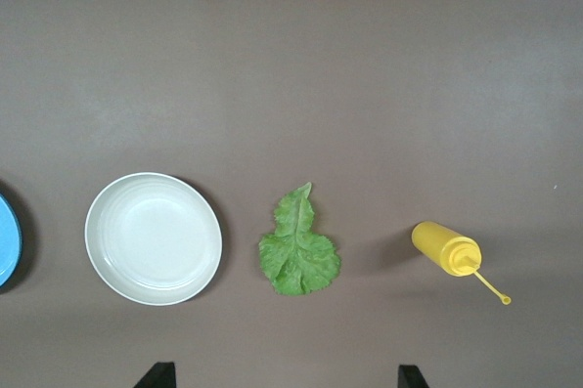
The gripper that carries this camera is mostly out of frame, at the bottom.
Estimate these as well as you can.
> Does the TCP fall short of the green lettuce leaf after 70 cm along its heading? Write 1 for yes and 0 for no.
0
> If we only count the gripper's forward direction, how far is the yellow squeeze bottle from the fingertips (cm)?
Roughly 27 cm
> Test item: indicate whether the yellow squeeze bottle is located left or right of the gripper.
Right
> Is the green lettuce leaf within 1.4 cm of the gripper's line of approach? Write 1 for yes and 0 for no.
0
